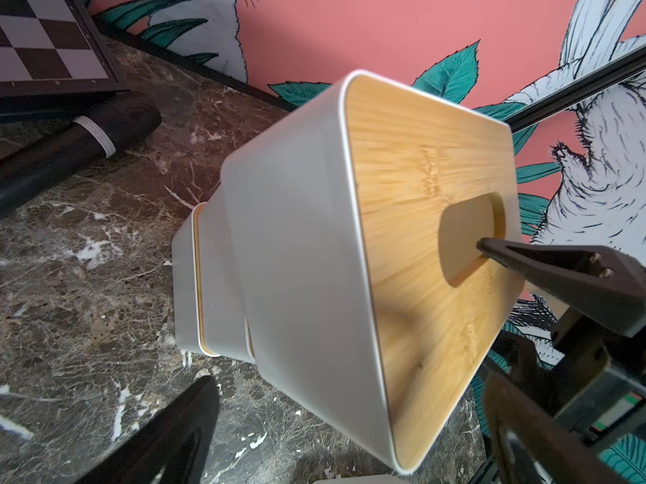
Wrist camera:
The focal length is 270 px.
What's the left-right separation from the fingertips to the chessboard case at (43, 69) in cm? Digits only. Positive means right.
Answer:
-27.3
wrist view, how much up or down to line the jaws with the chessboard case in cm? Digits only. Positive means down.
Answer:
-10.2
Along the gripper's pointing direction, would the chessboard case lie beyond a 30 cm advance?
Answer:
No
